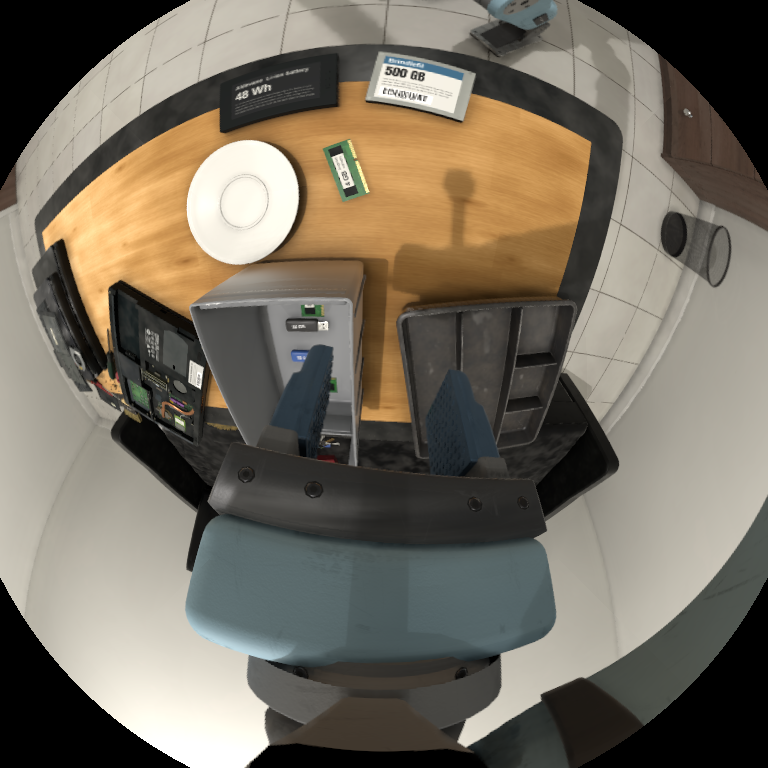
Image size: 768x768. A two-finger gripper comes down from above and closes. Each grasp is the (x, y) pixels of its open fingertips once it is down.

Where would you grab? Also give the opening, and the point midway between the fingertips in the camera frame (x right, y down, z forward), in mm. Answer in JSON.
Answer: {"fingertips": [[412, 118], [429, 56]], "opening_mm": 90, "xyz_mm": [37, -298, 131]}

